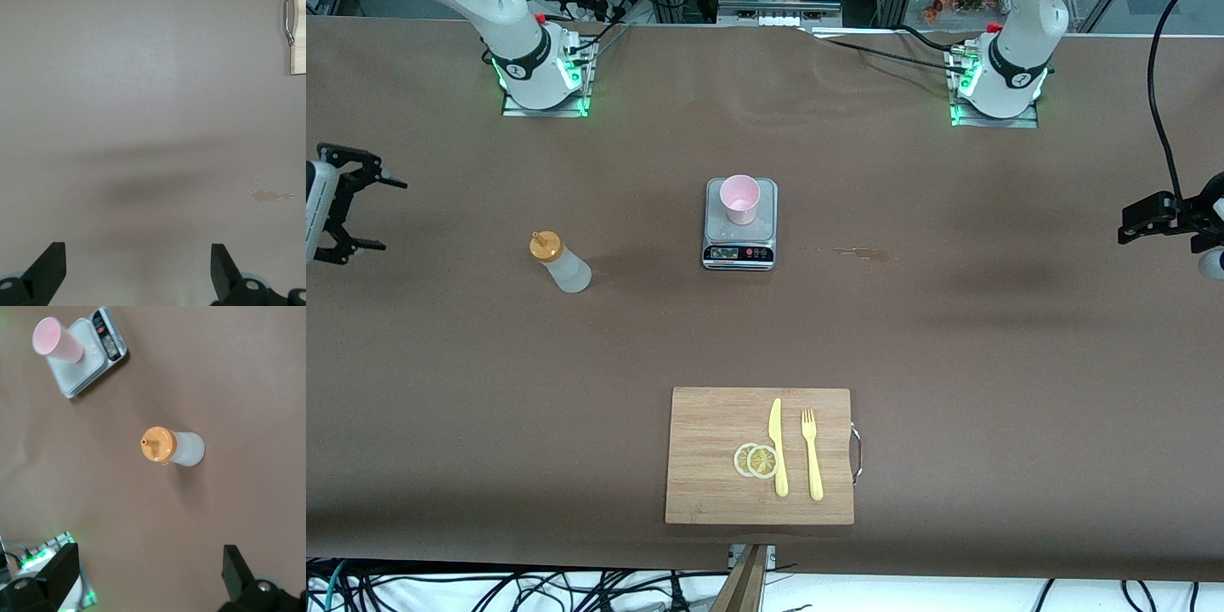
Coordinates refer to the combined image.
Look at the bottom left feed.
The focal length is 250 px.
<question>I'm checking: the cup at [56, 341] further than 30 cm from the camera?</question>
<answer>Yes.</answer>
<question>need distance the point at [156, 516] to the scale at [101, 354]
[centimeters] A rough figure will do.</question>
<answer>Roughly 39 cm.</answer>
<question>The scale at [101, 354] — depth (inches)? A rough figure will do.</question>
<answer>23 in or so.</answer>
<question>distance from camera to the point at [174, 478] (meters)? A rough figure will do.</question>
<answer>It's roughly 0.53 m from the lens.</answer>
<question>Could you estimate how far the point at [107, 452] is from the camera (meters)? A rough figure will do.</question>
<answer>The depth is 0.61 m.</answer>
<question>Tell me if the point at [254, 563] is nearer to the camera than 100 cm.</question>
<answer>Yes.</answer>
